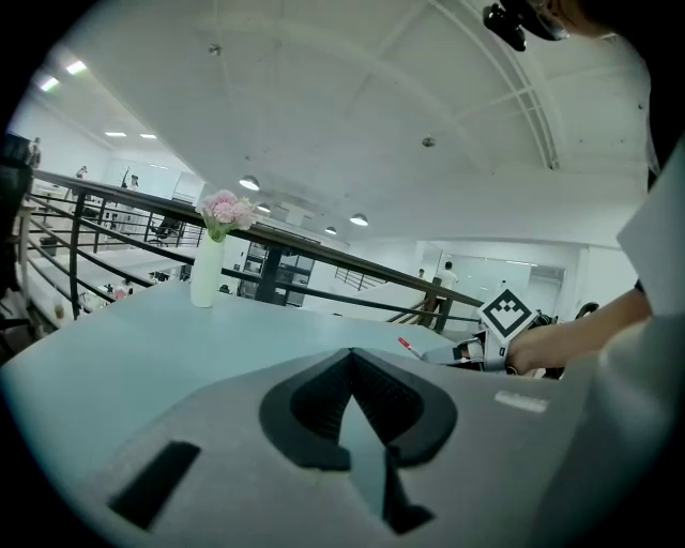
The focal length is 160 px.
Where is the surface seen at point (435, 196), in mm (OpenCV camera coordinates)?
(2151, -1863, 3526)

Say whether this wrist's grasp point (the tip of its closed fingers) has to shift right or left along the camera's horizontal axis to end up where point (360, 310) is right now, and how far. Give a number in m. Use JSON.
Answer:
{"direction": "right", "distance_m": 0.183}

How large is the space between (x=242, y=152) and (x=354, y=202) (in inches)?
156.97

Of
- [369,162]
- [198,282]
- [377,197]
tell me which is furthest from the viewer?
[377,197]

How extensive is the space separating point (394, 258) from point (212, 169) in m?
6.02

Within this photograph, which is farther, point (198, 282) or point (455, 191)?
point (455, 191)

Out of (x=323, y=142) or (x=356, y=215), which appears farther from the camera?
(x=356, y=215)

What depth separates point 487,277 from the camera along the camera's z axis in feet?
12.47

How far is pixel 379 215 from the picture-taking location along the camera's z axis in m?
5.46

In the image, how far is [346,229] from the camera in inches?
284.69

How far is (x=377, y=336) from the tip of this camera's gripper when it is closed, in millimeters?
518

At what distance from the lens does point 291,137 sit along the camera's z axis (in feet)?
10.11

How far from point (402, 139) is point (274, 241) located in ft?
11.21

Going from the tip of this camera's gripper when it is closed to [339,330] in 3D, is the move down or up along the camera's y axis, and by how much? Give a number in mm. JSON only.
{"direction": "down", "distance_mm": 151}

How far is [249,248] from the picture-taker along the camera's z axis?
7.05 m

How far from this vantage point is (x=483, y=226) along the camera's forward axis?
2.49 metres

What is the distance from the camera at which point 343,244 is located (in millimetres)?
7681

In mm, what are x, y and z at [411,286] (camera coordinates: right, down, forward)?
(433, 102, 1061)

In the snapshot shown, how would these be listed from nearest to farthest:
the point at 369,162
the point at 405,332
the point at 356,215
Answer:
1. the point at 405,332
2. the point at 369,162
3. the point at 356,215

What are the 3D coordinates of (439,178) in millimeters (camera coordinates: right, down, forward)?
(2192, -2250, 3284)

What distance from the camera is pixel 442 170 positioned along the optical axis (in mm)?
2987

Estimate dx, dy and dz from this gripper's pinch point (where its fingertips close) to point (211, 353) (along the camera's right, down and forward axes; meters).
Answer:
(-0.251, 0.093, 0.109)

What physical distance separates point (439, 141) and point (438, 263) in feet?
12.24

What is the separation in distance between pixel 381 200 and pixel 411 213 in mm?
1326

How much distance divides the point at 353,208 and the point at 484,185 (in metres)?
4.48

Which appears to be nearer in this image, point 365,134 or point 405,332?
point 405,332

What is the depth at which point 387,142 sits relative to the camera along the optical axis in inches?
109.63
